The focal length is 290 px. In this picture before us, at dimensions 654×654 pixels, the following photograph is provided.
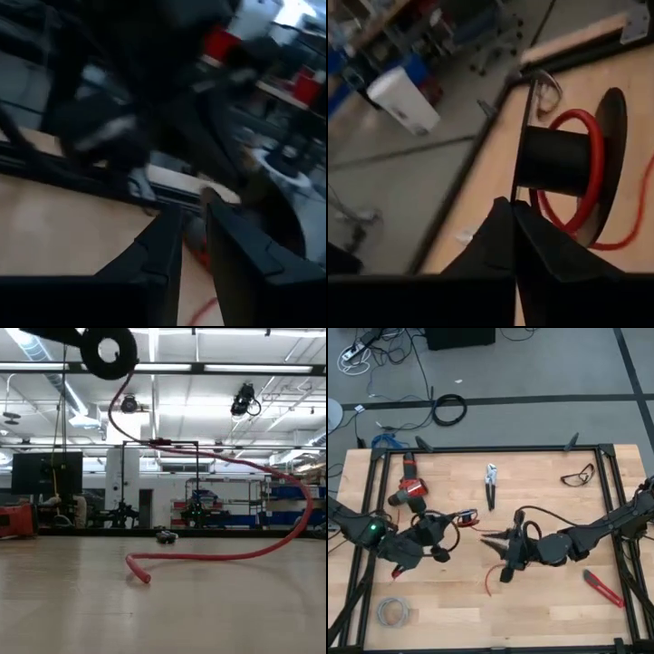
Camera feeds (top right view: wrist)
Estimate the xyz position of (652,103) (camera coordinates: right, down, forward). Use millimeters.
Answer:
(252, -93, 457)

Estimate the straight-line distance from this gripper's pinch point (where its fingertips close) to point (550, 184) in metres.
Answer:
0.025

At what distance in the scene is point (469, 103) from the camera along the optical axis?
279.6 centimetres

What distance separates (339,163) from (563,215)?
4.187m

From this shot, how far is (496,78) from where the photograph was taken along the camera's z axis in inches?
110.92

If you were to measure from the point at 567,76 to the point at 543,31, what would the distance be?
2562mm

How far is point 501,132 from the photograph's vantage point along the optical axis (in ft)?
2.159

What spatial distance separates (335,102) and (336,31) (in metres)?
1.316

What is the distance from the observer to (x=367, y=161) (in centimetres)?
337.3

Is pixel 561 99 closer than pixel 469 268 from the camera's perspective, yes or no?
No

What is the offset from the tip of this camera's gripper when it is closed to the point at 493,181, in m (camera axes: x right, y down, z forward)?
(-0.005, 0.015, 0.449)

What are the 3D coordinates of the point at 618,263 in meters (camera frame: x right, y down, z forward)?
(0.144, 0.113, 0.329)

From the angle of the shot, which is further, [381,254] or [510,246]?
[381,254]

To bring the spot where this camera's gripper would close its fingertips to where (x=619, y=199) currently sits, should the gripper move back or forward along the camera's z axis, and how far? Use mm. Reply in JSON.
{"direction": "forward", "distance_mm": 273}

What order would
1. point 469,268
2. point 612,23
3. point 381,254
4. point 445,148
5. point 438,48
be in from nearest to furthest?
1. point 469,268
2. point 612,23
3. point 381,254
4. point 445,148
5. point 438,48

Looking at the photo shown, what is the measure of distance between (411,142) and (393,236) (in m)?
1.181

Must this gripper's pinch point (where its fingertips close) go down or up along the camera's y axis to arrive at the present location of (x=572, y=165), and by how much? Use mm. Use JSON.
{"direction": "up", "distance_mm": 19}

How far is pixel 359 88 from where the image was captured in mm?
3660

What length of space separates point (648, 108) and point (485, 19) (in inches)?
106.57

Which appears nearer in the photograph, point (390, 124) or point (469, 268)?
point (469, 268)

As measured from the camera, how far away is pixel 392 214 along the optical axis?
2.262 m

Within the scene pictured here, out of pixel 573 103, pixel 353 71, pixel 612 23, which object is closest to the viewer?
pixel 573 103

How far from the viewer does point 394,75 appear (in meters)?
2.614

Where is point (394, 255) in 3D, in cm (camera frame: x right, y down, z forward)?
(-63.6, 61.2, 191.6)

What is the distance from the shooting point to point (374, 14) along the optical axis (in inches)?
129.11

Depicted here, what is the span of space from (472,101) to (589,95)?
7.600ft

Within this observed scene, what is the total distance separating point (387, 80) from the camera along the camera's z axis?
2629 millimetres
